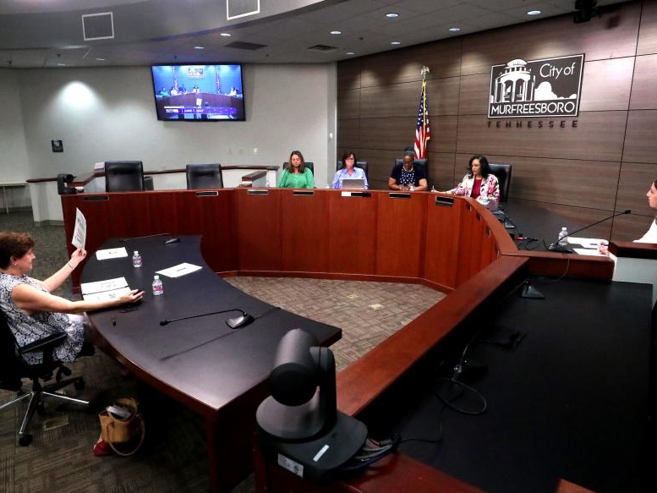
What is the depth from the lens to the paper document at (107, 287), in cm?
250.8
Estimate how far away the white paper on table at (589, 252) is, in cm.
273.0
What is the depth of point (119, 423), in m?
2.143
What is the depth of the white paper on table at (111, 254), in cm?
320.7
